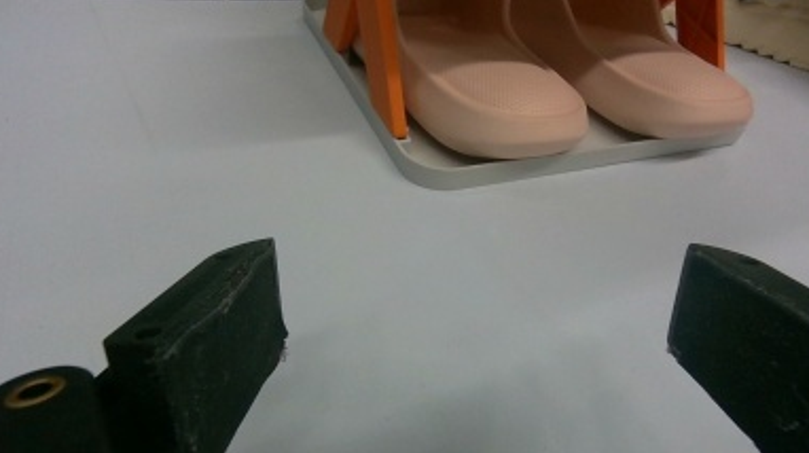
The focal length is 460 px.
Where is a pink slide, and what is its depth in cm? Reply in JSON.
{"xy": [492, 102], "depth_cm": 21.8}
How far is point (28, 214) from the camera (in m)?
0.180
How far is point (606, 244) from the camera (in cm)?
21.0
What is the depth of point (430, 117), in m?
0.232
